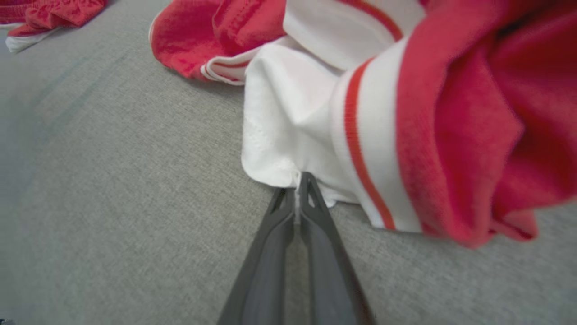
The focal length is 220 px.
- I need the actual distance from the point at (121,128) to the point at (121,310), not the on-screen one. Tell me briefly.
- Roughly 10.8 cm.
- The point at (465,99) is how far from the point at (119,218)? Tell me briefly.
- The distance is about 14.9 cm.
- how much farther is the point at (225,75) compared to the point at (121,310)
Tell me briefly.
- 3.2 cm.
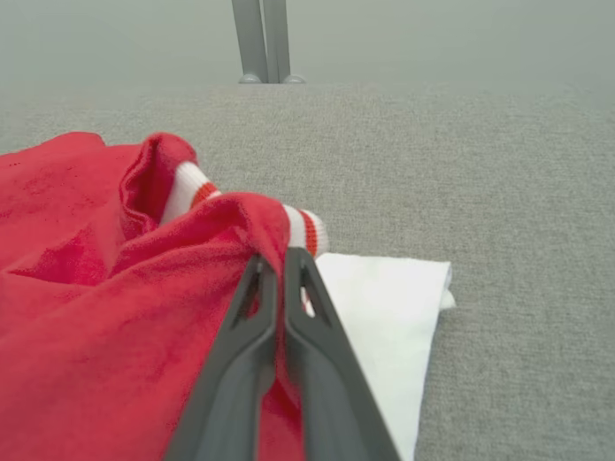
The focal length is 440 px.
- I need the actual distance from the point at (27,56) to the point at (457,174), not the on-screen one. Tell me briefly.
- Roughly 74.1 cm.
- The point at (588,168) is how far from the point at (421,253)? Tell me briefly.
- The distance is about 12.1 cm.
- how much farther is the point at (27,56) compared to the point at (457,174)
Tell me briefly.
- 42.5 cm.
